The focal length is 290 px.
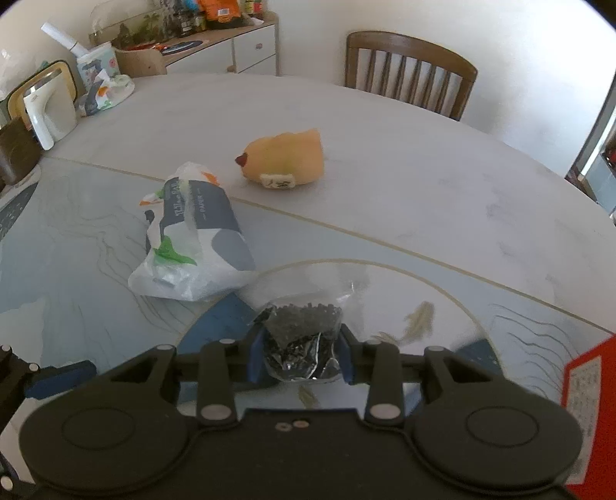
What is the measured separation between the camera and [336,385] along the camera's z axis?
0.540 ft

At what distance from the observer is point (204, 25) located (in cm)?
70.8

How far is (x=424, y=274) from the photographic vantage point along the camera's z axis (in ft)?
0.693

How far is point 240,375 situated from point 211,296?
0.355 feet

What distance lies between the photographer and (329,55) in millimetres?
878

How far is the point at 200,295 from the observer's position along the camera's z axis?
181mm

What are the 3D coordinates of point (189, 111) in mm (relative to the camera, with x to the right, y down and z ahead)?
(-168, -226, 361)

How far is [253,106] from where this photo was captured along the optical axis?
360 millimetres

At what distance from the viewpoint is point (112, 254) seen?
0.216 metres

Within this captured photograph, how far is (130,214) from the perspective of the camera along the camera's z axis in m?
0.243

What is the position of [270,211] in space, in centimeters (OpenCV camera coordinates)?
(-2.8, -4.4, 24.4)

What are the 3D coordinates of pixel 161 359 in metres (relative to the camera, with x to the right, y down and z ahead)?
(-0.045, 0.031, 0.079)

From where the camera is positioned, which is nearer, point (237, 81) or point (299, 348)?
point (299, 348)

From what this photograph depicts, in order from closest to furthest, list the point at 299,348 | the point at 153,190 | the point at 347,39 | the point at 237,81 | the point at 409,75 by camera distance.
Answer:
the point at 299,348
the point at 153,190
the point at 237,81
the point at 347,39
the point at 409,75

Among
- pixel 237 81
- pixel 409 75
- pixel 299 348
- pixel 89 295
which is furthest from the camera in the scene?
pixel 409 75

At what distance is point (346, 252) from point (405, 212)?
0.248 feet

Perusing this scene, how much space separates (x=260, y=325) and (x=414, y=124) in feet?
1.154

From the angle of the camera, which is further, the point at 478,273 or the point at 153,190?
the point at 153,190

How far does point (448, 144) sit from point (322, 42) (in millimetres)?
853

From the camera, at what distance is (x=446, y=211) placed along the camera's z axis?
9.89 inches

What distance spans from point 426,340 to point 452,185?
18.3 centimetres

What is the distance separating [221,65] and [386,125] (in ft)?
2.062

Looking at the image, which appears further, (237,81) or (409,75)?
(409,75)
